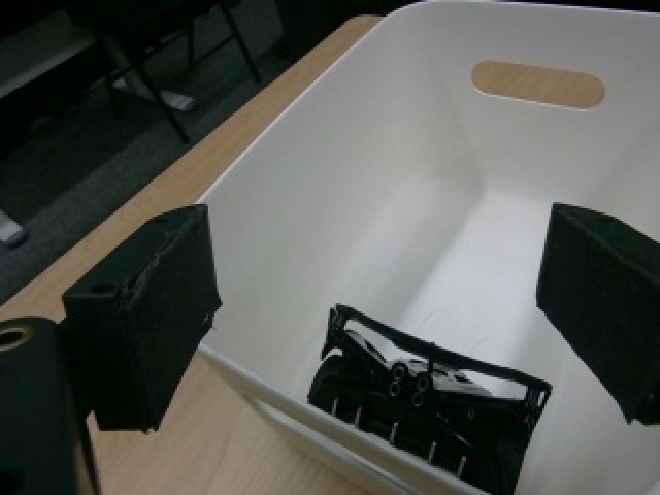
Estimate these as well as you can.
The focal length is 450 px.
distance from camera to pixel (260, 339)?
Looks like 26.6 cm.
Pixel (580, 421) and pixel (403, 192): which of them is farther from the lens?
Pixel (403, 192) is further.
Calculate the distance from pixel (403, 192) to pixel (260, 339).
Looks like 16.8 cm.
